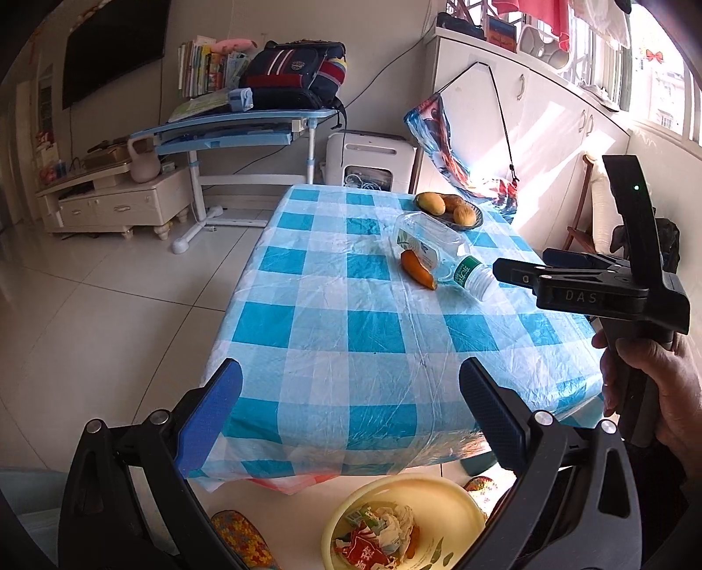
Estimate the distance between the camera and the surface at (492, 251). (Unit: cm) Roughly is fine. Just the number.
42
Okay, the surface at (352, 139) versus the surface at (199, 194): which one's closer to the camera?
surface at (352, 139)
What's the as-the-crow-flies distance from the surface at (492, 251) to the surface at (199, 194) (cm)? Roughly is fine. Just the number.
128
